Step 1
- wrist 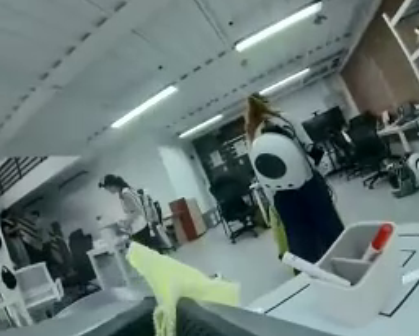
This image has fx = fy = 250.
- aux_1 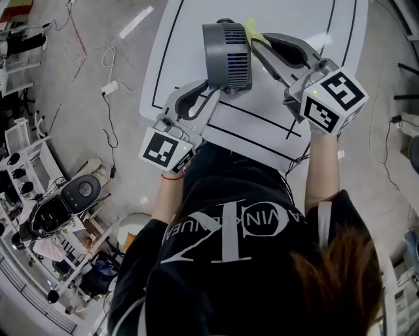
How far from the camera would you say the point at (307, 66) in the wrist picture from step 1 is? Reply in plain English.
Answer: The picture puts the point at (307, 66) in the wrist picture from step 1 at a depth of 514 cm.
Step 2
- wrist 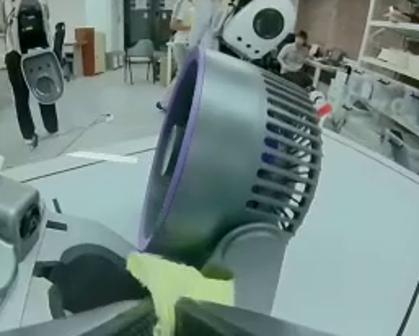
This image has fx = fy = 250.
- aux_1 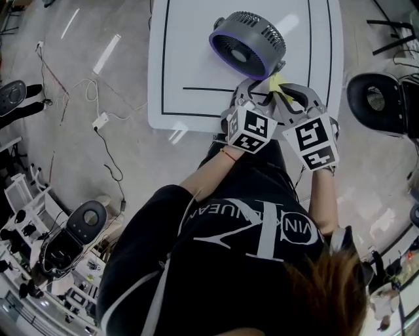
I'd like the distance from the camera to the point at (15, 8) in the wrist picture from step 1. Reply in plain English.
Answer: Measured from the camera, the point at (15, 8) in the wrist picture from step 1 is 144 cm away.
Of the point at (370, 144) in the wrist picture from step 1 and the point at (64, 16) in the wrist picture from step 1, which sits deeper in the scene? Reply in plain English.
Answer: Of the point at (370, 144) in the wrist picture from step 1 and the point at (64, 16) in the wrist picture from step 1, the one sitting further away is the point at (370, 144) in the wrist picture from step 1.
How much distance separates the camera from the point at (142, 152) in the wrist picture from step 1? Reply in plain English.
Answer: The camera sees the point at (142, 152) in the wrist picture from step 1 at a depth of 482 cm.
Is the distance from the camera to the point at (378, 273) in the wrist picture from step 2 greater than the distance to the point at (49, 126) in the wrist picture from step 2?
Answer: no
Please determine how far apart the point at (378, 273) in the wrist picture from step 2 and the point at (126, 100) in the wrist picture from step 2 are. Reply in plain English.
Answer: The straight-line distance between the point at (378, 273) in the wrist picture from step 2 and the point at (126, 100) in the wrist picture from step 2 is 358 cm.
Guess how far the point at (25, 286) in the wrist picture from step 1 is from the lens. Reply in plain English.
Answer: The camera sees the point at (25, 286) in the wrist picture from step 1 at a depth of 229 cm.
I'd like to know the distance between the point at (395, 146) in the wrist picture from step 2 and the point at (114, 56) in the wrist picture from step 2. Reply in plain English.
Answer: The straight-line distance between the point at (395, 146) in the wrist picture from step 2 and the point at (114, 56) in the wrist picture from step 2 is 572 cm.
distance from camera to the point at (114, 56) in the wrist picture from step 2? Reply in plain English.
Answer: The point at (114, 56) in the wrist picture from step 2 lies at roughly 538 cm from the camera.
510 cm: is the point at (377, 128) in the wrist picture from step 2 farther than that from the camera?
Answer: no
